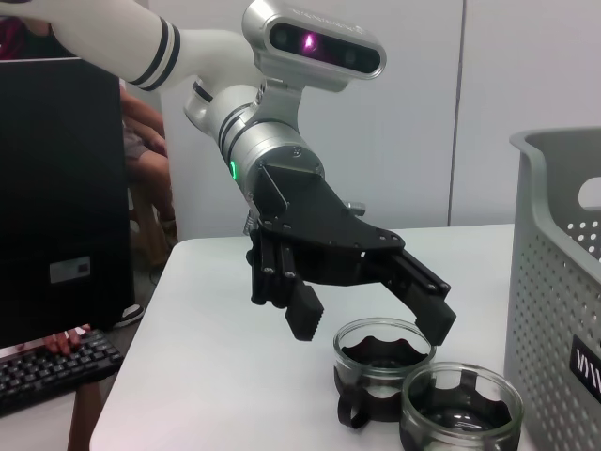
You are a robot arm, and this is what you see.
> Measure how far the point at <77, 383> and the point at <22, 380> are from each other.
[A] 9.9 centimetres
[B] 5.0 centimetres
[C] 7.1 centimetres
[C] 7.1 centimetres
> Am I right that the point at <517, 312> is closer to the camera than the point at <133, 346>, or not?
[A] Yes
[B] No
[A] Yes
> the point at <39, 135> or the point at <77, 383> nearer to camera
[A] the point at <77, 383>
[B] the point at <39, 135>
[B] the point at <39, 135>
> Which is the far one, the point at <540, 191> or the point at <22, 380>?
[A] the point at <22, 380>
[B] the point at <540, 191>
[A] the point at <22, 380>
> How far away does the point at <22, 79> sit from the point where this was shot?
[A] 12.9 centimetres
[B] 28.0 centimetres
[C] 60.6 centimetres
[D] 131.1 centimetres
[C] 60.6 centimetres
